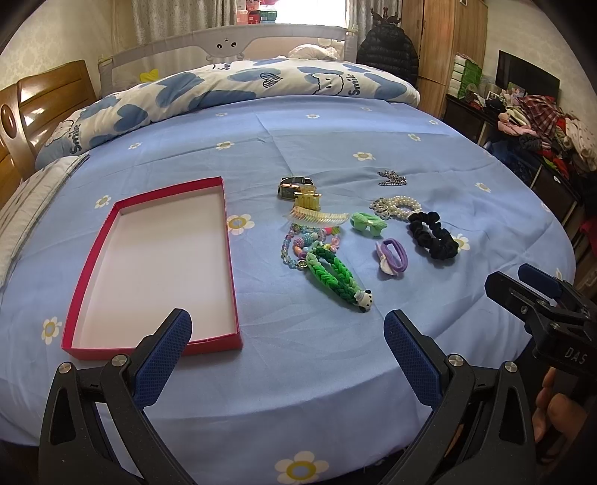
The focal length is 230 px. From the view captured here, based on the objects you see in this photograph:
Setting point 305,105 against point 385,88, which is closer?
point 305,105

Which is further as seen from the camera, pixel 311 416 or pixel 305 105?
pixel 305 105

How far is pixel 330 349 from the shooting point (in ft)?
0.626

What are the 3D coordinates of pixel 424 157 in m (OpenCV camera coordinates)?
(0.366, -0.237, 0.508)

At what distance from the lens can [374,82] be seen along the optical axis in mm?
889

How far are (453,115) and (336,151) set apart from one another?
1.973 metres

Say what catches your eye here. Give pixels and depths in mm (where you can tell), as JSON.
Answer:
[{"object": "black scrunchie", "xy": [432, 234], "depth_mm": 289}, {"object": "green hair tie", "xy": [366, 224]}, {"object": "bead string", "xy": [298, 242]}, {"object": "dark chain", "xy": [391, 178]}, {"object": "empty red tray", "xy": [228, 239], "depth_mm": 274}, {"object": "watch", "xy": [292, 185], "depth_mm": 358}]

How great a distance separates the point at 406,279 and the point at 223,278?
0.212 metres

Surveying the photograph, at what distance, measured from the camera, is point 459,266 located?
244 millimetres

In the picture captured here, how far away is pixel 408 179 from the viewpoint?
1.379ft

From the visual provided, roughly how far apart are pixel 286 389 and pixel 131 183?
50.2cm

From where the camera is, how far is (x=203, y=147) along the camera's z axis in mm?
513

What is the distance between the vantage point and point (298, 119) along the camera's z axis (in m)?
0.646

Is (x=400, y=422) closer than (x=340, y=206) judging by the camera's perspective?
Yes

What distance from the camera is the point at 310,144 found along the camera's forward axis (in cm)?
51.0

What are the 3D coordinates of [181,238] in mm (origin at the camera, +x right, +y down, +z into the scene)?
(-150, -10, 299)

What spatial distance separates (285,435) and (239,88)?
1.011 metres

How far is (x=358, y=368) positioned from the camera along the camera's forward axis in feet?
0.575
